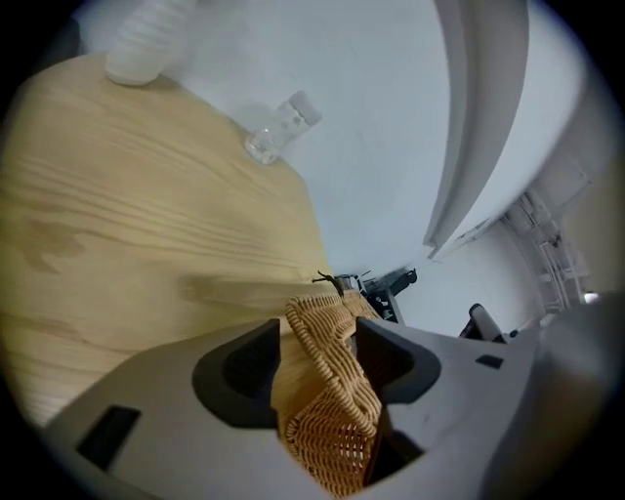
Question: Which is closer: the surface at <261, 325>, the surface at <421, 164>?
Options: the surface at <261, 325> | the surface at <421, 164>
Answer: the surface at <261, 325>

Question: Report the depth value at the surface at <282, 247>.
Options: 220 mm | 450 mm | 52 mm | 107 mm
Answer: 220 mm

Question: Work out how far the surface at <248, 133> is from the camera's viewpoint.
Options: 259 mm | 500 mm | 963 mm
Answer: 259 mm

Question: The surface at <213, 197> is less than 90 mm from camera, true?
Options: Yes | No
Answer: No

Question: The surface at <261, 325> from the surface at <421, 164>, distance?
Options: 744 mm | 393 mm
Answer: 744 mm

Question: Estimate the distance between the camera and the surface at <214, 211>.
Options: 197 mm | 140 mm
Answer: 140 mm

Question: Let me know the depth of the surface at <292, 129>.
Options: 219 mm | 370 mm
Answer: 219 mm

